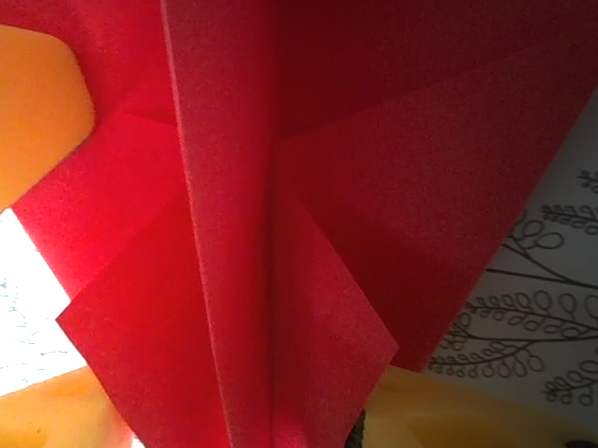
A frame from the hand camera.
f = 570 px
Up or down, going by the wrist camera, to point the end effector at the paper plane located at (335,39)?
Up

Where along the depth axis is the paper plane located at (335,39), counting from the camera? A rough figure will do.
Roughly 3 inches

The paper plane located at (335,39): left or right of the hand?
Right

